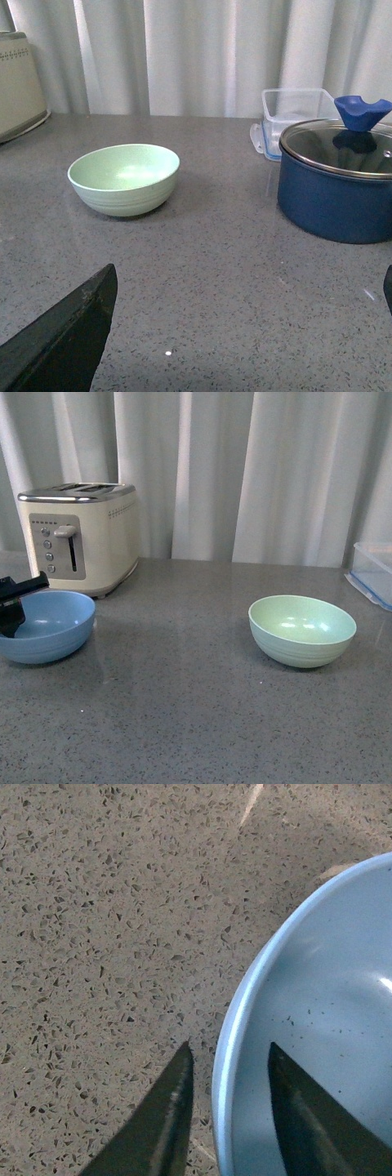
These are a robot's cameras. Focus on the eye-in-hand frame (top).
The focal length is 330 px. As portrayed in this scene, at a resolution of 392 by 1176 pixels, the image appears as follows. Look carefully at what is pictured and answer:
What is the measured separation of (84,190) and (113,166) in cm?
9.1

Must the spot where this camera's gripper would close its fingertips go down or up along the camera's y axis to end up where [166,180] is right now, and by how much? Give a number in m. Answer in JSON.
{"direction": "up", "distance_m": 0.042}

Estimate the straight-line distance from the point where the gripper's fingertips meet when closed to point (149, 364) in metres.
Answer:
0.178

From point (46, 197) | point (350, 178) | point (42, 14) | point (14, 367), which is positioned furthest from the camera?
point (42, 14)

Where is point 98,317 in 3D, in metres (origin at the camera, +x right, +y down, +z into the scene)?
(-0.026, 0.032, 0.087)

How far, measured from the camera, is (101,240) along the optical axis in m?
0.370

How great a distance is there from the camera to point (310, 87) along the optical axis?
0.692 meters

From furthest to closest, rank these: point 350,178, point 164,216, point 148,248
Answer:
point 164,216 > point 148,248 > point 350,178

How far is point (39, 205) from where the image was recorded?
17.47 inches

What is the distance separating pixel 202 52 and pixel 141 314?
608 millimetres

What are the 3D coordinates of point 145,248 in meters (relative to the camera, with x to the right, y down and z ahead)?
(-0.054, 0.057, 0.355)

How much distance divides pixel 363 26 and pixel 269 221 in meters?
0.526

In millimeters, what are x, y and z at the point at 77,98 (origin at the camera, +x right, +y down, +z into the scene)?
(-286, -236, 806)

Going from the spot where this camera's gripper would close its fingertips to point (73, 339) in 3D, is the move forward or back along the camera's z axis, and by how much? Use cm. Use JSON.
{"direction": "back", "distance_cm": 2.3}

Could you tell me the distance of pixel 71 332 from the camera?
0.246 ft

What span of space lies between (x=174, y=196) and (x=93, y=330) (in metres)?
0.366

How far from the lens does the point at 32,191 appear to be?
477mm

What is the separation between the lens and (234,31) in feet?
2.192

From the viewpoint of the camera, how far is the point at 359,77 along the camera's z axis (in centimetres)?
68.7

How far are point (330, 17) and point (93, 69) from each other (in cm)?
51.5

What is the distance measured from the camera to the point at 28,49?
0.687m

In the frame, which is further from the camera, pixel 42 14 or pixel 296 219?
pixel 42 14

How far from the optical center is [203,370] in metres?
0.232

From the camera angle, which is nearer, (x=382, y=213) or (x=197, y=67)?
(x=382, y=213)

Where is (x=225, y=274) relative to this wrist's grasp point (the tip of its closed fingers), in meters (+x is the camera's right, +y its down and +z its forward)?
(0.015, 0.053, 0.216)

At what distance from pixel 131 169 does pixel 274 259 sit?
242mm

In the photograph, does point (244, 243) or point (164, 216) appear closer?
point (244, 243)
